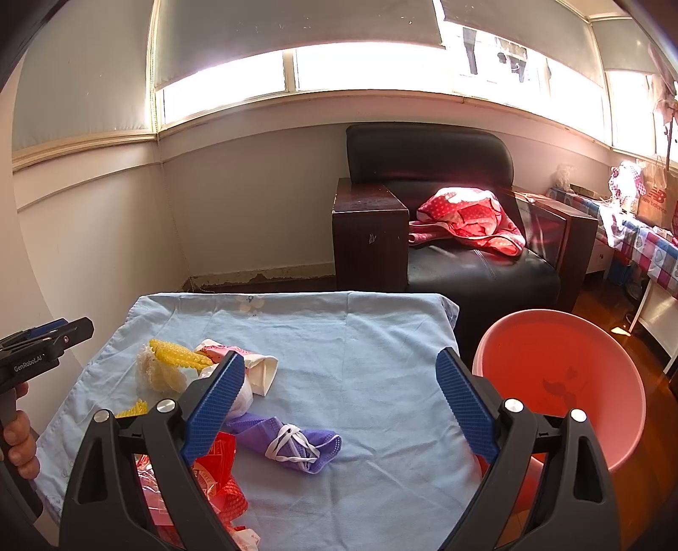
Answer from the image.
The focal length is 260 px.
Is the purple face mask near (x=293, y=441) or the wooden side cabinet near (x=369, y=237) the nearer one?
purple face mask
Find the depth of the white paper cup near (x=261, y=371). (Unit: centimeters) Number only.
26
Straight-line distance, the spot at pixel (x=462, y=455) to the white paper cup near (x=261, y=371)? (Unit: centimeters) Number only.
21
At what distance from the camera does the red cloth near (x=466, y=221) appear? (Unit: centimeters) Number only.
85
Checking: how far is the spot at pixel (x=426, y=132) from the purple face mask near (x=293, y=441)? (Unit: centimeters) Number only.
120
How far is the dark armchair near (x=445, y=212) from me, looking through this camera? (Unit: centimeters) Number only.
83
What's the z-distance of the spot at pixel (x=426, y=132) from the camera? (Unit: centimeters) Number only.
99
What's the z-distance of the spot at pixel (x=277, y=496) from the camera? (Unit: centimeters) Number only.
15
